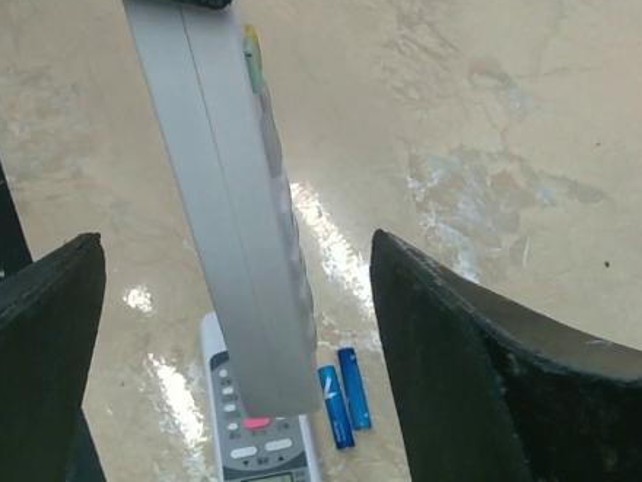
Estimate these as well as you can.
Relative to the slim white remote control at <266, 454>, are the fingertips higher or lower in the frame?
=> higher
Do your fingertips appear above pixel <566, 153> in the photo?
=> no
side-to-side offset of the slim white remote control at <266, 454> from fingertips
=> right: 15 mm
